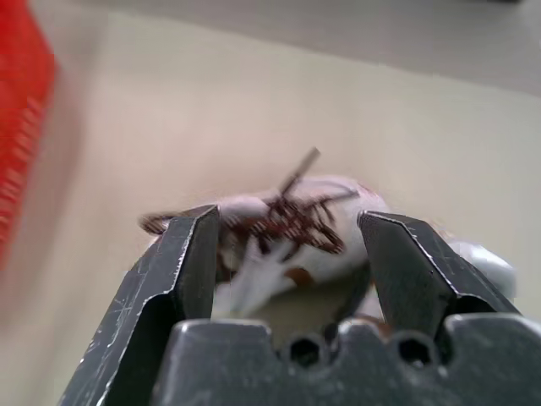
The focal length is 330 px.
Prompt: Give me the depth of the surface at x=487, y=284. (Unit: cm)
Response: 6.5 cm

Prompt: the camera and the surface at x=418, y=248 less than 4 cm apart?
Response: no

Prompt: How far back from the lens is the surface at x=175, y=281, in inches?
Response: 2.5 in

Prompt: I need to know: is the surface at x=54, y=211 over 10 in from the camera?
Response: no

